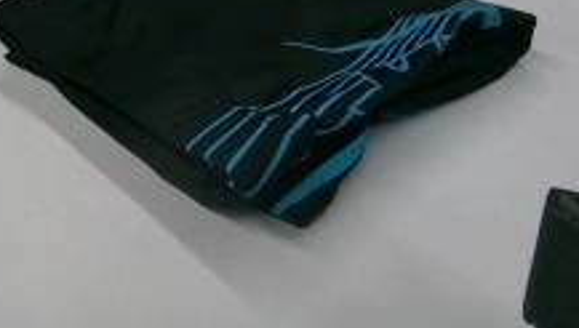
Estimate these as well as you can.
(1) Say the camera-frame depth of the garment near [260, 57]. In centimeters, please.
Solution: 24 cm
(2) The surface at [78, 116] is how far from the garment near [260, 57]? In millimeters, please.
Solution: 86 mm
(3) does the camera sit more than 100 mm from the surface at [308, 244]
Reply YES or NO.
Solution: YES
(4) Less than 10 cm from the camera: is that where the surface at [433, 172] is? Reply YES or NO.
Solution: NO
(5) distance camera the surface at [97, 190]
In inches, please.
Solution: 9 in
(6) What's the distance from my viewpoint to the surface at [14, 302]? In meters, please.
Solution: 0.18 m
